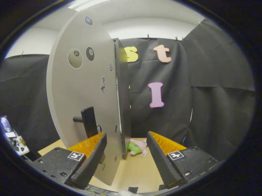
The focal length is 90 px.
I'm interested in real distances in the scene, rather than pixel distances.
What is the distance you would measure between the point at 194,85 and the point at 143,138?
827 mm

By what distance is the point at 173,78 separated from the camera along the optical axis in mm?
845

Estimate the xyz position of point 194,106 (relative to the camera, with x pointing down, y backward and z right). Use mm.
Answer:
(103, -767, 700)

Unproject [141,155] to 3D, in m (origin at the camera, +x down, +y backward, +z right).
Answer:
(0.539, -0.573, 0.097)

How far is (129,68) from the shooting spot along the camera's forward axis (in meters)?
0.911

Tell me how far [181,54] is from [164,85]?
0.528 meters

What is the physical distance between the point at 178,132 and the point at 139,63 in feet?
3.399

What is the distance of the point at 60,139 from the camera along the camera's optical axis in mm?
682

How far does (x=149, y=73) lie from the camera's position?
2.910 feet

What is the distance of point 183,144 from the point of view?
2.746ft

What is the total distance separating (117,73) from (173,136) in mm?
1037

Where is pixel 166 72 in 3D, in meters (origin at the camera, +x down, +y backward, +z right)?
(-0.306, -0.847, 0.383)

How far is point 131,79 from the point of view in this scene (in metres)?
0.925

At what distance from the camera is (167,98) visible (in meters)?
0.880

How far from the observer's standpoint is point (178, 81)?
0.836m

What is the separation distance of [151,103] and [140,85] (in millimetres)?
249

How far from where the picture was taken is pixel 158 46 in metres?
0.826

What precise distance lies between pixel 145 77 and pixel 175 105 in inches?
18.23

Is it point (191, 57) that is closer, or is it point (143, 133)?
point (191, 57)
